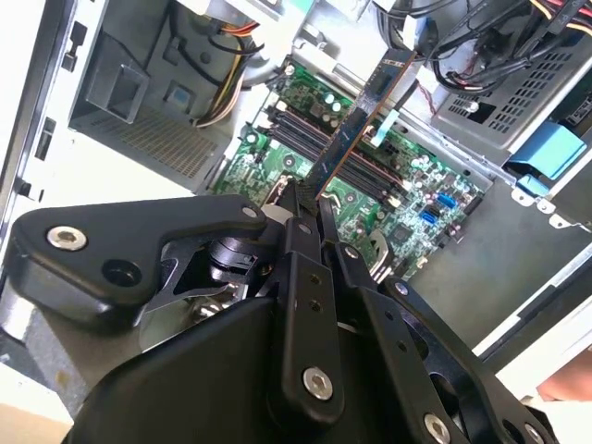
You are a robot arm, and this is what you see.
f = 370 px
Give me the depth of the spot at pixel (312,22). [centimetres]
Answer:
32.6 centimetres
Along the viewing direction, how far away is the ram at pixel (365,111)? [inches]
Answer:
6.1 inches
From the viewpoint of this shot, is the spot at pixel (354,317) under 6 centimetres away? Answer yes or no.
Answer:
No
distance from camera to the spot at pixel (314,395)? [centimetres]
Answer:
6.1 centimetres
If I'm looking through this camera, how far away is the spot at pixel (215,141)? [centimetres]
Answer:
33.2 centimetres
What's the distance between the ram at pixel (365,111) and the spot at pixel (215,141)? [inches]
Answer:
8.1 inches
